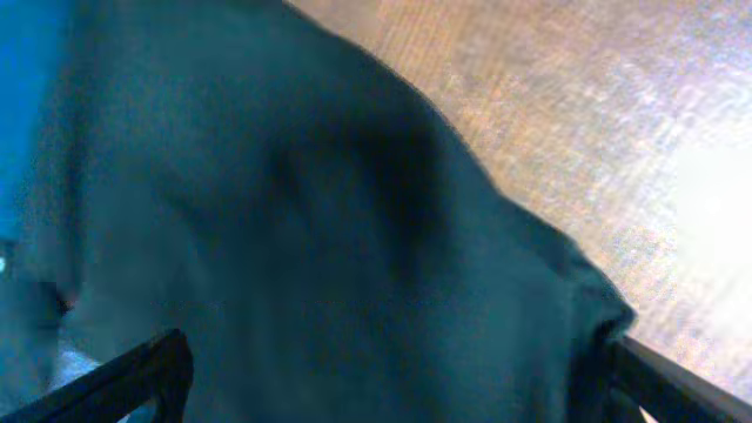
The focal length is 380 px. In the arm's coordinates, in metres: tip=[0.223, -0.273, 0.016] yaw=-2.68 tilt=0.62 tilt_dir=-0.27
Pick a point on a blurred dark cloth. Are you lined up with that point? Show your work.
Blurred dark cloth: pixel (294, 235)
Going straight down, the gripper lands at: (411, 321)
Error right in the picture ≈ -0.043 m
Error up in the picture ≈ 0.025 m
Picture right, in the arm's axes = (cos(yaw), sin(yaw)) = (cos(-2.68), sin(-2.68)) = (-0.895, -0.445)
Picture up, in the arm's axes = (-sin(yaw), cos(yaw)) = (0.445, -0.895)
Move = error right × picture right + error up × picture up = -0.043 × (-0.895, -0.445) + 0.025 × (0.445, -0.895) = (0.050, -0.003) m
Target = tip + move = (0.223, -0.273) + (0.050, -0.003) = (0.273, -0.276) m
Distance to move = √(0.050² + (-0.003)²) = 0.050 m
Lined up (within 0.02 m)? 0.050 ≥ 0.02, so no
